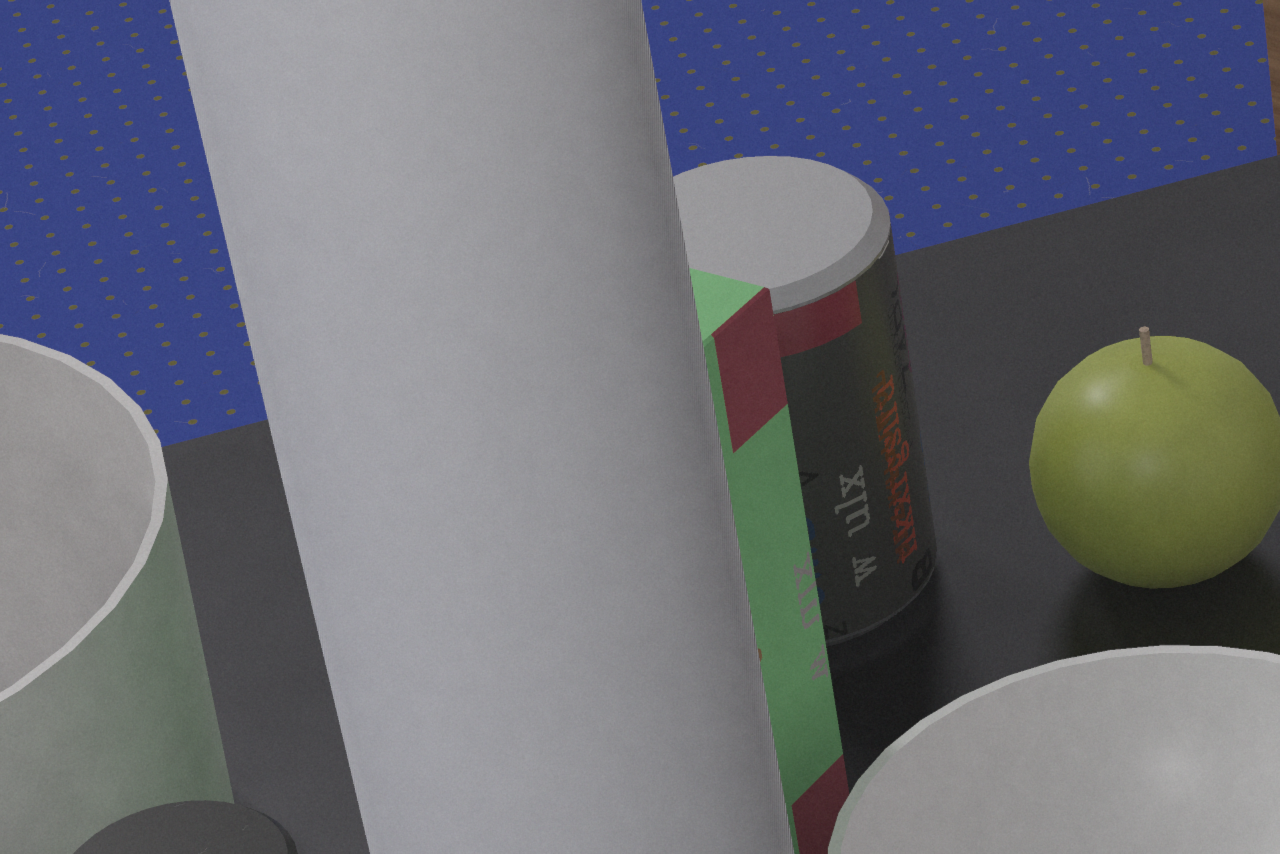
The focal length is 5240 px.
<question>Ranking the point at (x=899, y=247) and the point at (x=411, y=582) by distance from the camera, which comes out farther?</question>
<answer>the point at (x=899, y=247)</answer>
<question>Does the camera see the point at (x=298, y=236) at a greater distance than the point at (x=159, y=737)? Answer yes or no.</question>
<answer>no</answer>
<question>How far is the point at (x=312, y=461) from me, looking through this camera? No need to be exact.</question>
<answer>around 0.9 m</answer>
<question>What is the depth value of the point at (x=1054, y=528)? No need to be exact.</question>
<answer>around 1.3 m</answer>
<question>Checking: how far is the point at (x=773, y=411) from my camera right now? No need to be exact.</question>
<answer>around 1.2 m</answer>
